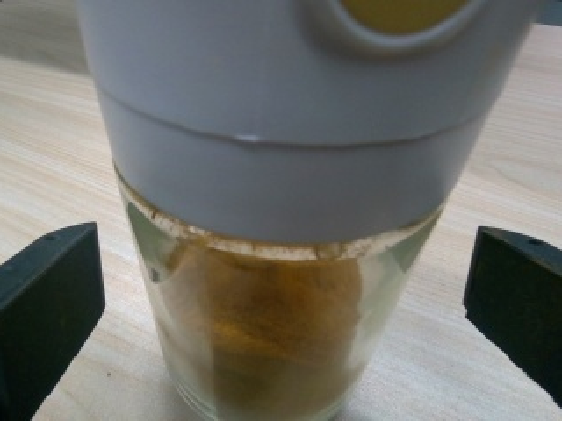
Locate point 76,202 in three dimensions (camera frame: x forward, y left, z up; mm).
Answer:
(201, 113, 4)

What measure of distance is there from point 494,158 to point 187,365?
24.4 centimetres

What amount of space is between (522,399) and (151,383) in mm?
133

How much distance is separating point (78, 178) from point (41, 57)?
0.217 metres

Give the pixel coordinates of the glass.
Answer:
[273,290]

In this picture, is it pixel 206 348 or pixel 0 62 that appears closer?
pixel 206 348

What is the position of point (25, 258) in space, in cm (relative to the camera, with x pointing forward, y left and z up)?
(6.6, 4.7, -0.9)

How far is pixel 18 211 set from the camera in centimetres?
19.2

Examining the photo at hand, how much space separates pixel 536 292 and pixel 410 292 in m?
0.101

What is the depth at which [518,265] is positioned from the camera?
8.1 cm

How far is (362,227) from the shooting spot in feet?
0.223

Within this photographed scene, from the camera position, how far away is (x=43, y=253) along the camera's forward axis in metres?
0.068

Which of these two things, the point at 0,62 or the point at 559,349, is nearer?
the point at 559,349

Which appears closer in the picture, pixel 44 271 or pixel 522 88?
pixel 44 271

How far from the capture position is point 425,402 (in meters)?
0.139

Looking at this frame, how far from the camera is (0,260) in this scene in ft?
0.543

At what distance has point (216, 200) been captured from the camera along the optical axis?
6.1cm

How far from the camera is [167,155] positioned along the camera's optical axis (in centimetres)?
5.8
